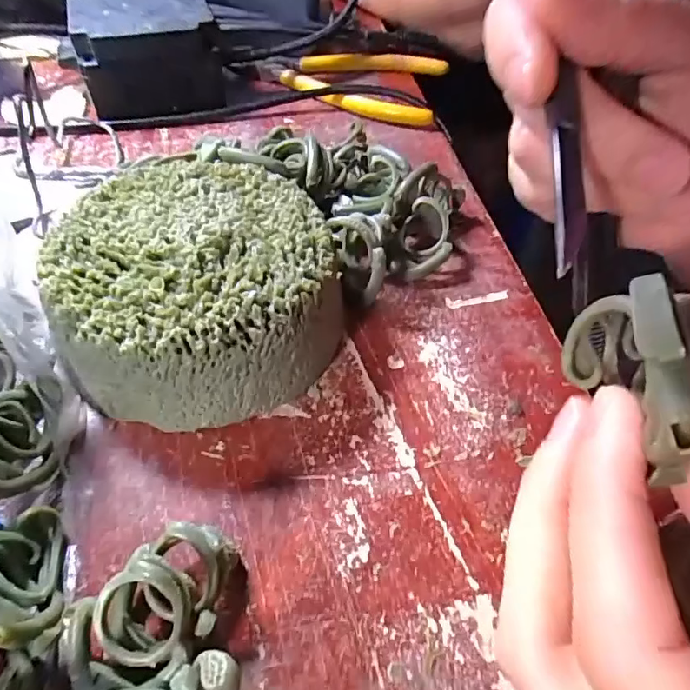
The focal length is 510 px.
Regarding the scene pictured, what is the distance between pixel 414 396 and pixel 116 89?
24.8 cm

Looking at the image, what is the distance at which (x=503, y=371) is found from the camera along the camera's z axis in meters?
0.202

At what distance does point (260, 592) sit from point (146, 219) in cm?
13.0

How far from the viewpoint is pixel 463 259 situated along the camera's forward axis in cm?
24.4

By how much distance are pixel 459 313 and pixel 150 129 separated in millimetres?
214

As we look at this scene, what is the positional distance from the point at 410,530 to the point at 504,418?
0.056 metres

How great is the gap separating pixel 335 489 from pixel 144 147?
23.6 centimetres

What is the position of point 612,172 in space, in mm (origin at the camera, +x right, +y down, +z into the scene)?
(67, -43, 129)

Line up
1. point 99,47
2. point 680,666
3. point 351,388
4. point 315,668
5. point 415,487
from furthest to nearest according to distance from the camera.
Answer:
point 99,47
point 351,388
point 415,487
point 315,668
point 680,666

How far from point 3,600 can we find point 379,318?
15.4 cm

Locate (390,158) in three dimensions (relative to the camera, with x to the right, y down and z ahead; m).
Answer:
(0.022, -0.089, 0.245)

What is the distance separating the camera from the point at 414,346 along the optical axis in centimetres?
20.9

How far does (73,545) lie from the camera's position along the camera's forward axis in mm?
154

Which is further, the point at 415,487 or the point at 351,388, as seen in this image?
the point at 351,388

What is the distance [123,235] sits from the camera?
17.8 cm

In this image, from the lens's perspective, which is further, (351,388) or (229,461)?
(351,388)

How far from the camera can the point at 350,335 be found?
8.32 inches

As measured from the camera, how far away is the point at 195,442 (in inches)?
7.00

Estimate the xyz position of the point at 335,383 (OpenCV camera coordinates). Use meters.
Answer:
(-0.004, 0.015, 0.196)

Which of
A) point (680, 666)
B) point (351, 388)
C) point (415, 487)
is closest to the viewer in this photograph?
point (680, 666)

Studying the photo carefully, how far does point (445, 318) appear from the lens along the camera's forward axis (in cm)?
21.9

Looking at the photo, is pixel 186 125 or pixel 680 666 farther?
pixel 186 125

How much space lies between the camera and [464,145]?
2.067ft
